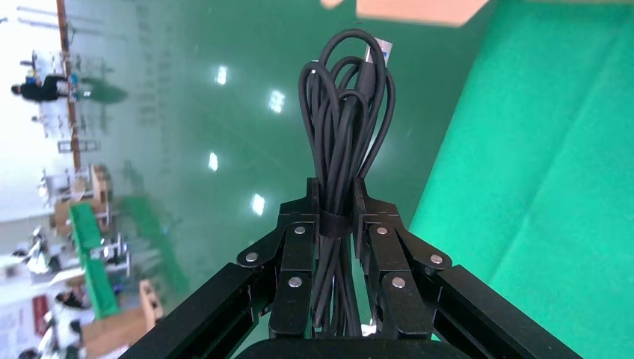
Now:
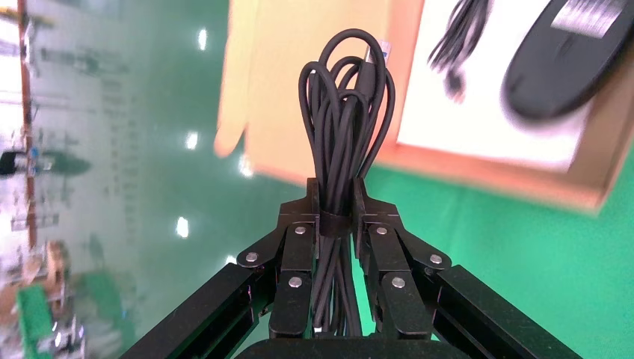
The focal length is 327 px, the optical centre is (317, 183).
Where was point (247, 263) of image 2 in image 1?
on the gripper
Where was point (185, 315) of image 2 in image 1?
on the gripper
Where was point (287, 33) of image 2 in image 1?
out of view
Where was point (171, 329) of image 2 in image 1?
on the gripper
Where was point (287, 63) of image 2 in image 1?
out of view
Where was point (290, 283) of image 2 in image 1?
on the gripper
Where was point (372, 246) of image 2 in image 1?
on the gripper
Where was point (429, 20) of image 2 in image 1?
out of view
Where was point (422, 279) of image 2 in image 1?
on the gripper
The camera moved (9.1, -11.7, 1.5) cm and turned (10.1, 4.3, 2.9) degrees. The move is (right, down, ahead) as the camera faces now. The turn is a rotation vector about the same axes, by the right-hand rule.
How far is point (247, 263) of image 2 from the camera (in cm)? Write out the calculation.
In image 1: it moves with the camera, so can't triangulate
Estimated depth ≈ 10.5 cm
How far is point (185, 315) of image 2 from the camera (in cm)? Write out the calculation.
In image 1: it moves with the camera, so can't triangulate
Estimated depth ≈ 8.3 cm
